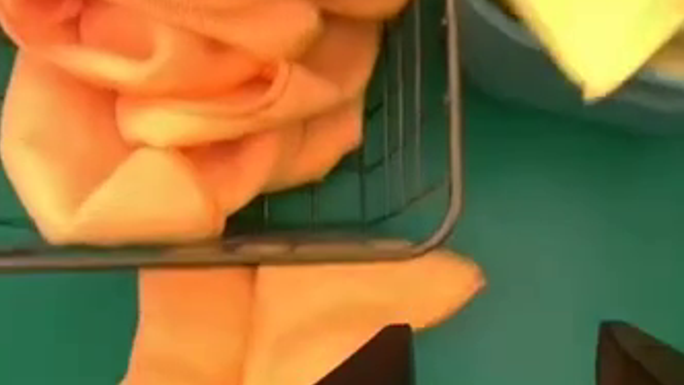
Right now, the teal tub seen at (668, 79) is 203 mm from the gripper tips.
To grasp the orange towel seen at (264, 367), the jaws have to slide left.
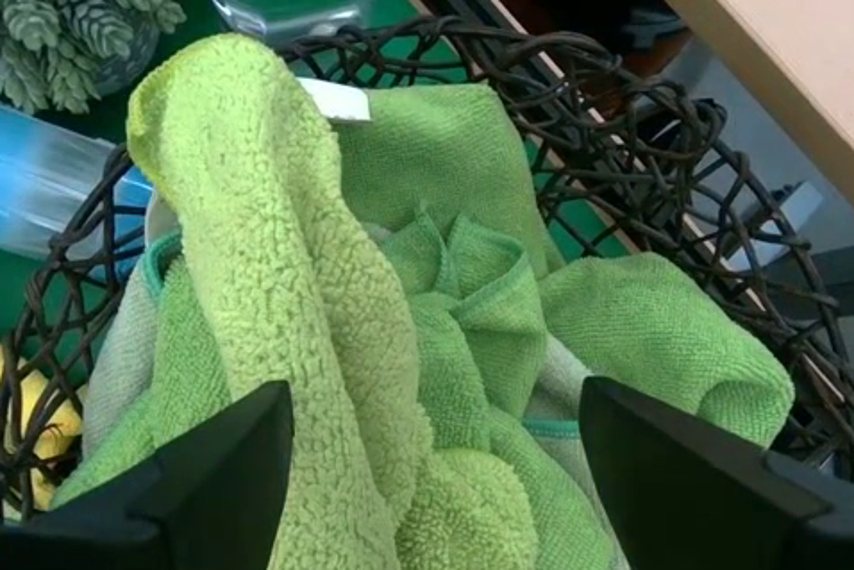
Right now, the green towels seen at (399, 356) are 36 mm from the gripper tips.
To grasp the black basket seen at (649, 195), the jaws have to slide right.
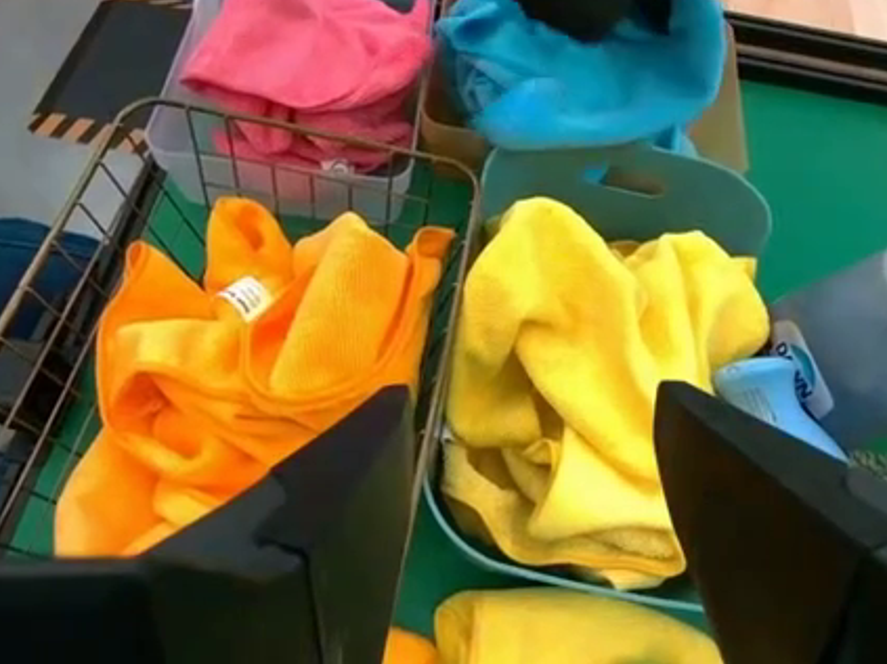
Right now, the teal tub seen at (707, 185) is 387 mm from the gripper tips.
